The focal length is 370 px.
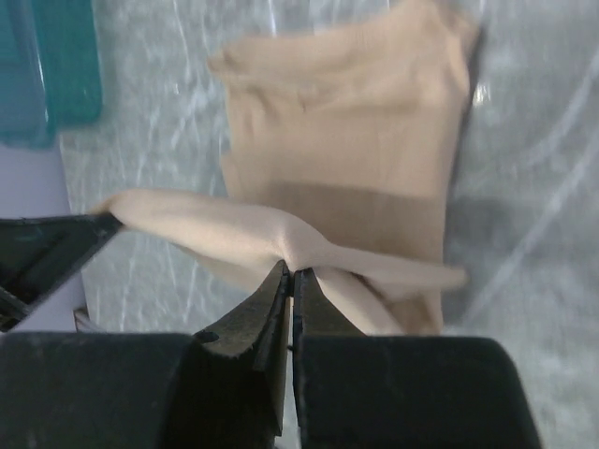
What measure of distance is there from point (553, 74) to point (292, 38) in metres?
0.200

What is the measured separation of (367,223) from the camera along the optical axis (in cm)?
30.2

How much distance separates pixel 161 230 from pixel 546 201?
251 mm

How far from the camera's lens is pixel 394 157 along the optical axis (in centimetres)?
28.0

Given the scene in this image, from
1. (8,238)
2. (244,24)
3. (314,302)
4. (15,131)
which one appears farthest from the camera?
(15,131)

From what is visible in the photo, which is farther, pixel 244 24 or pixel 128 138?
pixel 128 138

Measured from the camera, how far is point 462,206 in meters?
0.271

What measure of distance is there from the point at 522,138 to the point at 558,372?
16.8 cm

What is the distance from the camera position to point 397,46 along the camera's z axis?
10.34 inches

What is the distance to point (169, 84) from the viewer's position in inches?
16.63

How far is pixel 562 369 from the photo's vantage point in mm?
258

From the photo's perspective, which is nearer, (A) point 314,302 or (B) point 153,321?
(A) point 314,302

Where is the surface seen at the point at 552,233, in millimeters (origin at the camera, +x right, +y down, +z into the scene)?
(164, 7, 242)

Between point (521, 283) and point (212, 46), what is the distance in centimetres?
35.3

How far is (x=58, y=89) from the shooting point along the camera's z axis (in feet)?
1.508

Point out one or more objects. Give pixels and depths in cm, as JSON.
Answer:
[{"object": "tan t-shirt", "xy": [356, 132], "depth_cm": 29.5}]

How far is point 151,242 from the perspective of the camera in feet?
1.720

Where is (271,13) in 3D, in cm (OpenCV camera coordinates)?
(-3.1, -18.6, 32.5)
